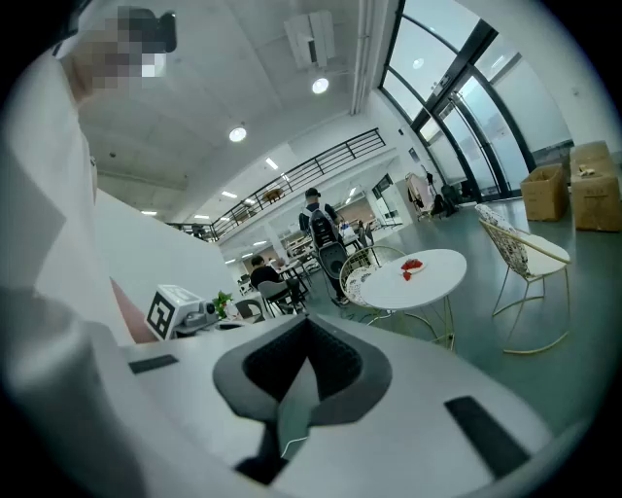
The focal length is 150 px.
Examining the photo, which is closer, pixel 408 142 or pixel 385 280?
pixel 385 280

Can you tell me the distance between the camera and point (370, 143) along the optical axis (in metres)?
4.541

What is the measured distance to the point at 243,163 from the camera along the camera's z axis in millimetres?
5225

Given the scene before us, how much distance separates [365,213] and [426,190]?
361.5 cm

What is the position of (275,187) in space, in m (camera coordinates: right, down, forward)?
(-1.378, -2.284, 5.537)

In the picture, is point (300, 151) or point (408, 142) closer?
point (408, 142)

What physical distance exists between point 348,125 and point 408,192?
3.409m

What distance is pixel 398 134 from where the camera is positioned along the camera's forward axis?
11.642ft

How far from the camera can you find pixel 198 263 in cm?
285.8

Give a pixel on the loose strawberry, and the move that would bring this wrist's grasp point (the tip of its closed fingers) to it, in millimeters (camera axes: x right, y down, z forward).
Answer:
(407, 275), offset (424, 80, 447)

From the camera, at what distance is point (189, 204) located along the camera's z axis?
5.687 m

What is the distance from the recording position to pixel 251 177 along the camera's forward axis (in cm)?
638.2

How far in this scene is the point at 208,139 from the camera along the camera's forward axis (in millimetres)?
3883

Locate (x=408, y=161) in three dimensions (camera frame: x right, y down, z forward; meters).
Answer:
(3.174, -2.666, 3.841)

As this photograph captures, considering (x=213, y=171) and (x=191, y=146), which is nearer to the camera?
(x=191, y=146)

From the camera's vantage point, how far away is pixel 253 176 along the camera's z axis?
6.382 m

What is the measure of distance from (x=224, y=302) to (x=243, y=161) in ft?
19.492

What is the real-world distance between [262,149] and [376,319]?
6.335 m
